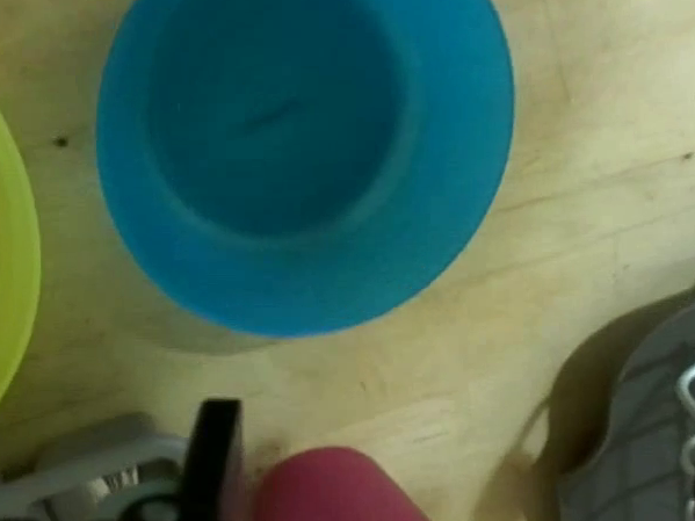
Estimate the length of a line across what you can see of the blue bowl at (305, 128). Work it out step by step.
True size ≈ 11.8 cm
Edge pixels: (95, 134), (513, 134)
Size in the image = 513 - 95 = 418 px
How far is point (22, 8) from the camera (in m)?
0.242
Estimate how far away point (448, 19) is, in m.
0.245
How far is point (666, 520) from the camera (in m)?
0.384
